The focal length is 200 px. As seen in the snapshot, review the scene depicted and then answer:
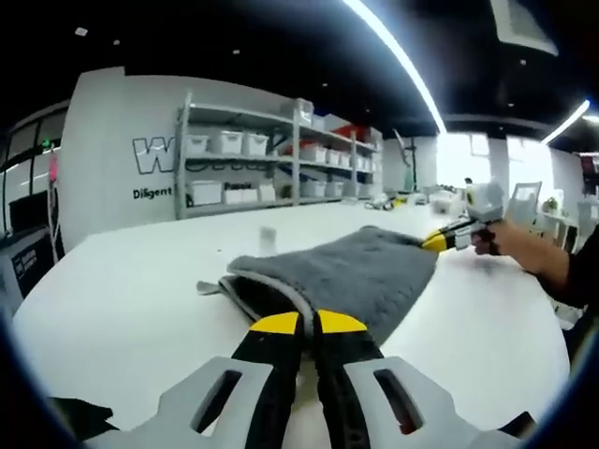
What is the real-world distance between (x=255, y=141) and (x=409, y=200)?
5.783 ft

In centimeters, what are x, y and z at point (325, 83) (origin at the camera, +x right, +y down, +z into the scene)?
(38.6, -242.6, 280.7)

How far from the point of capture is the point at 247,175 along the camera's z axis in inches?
110.90

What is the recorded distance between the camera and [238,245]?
443 mm

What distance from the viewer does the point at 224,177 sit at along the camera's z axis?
2.563 metres

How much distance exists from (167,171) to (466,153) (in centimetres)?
649.2

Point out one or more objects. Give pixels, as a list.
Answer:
- grey fluffy towel [356,271]
- white table [122,318]

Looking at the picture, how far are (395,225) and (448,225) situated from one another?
1.053 feet

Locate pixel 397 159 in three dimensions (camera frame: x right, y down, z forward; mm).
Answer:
(2887, -1978, 5385)

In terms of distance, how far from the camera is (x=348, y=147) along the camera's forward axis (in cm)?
400.3

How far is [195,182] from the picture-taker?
194.5cm

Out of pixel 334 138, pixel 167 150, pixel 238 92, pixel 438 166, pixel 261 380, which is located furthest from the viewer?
pixel 438 166

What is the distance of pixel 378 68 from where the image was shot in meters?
2.268

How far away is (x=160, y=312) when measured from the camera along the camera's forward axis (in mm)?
169

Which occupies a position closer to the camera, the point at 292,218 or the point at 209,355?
the point at 209,355

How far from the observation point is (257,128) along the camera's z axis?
2.739 m

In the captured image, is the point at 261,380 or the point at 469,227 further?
the point at 469,227

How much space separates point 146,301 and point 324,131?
3.264 metres
